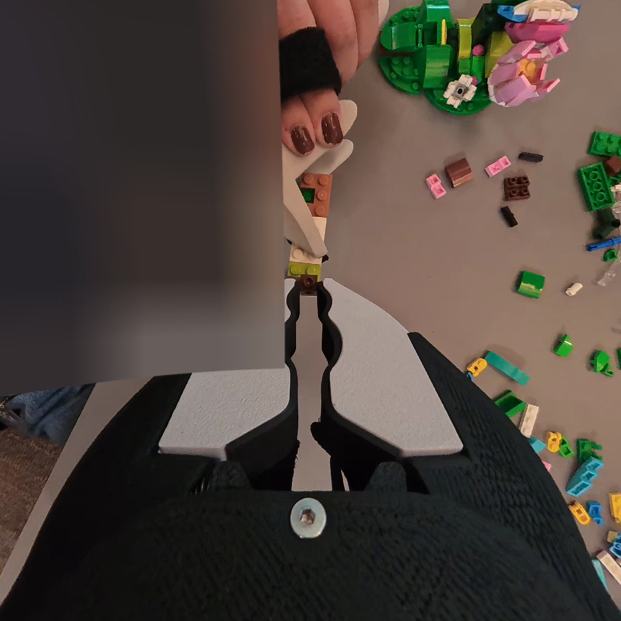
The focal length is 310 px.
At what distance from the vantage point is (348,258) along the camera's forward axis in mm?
238

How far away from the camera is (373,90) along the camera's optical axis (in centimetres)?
23.2

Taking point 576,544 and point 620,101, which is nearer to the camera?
point 576,544

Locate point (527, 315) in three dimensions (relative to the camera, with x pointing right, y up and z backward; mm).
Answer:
(163, -3, -234)

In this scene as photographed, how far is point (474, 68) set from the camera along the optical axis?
21.3 cm

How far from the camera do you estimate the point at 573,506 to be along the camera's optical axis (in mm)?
235

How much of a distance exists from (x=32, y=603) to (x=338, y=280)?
214mm

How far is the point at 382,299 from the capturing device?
23.8cm

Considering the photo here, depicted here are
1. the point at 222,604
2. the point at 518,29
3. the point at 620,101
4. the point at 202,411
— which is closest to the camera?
the point at 222,604

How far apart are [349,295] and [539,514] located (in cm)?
7.4

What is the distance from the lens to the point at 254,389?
0.076 m

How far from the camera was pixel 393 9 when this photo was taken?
9.01 inches

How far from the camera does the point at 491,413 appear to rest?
7.1 centimetres

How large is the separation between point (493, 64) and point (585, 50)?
0.084m

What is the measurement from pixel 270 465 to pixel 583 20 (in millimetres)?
360

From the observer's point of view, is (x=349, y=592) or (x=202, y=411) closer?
(x=349, y=592)

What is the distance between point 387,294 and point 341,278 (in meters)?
0.037

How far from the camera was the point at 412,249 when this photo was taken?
0.236m

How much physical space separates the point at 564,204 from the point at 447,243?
0.090 meters

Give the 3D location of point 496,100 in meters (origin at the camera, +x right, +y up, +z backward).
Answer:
(0.119, 0.135, -0.196)

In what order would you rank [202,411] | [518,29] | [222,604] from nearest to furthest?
1. [222,604]
2. [202,411]
3. [518,29]

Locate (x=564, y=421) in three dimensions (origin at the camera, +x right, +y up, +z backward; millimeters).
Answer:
(191, -83, -236)

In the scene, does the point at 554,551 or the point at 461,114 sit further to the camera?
the point at 461,114
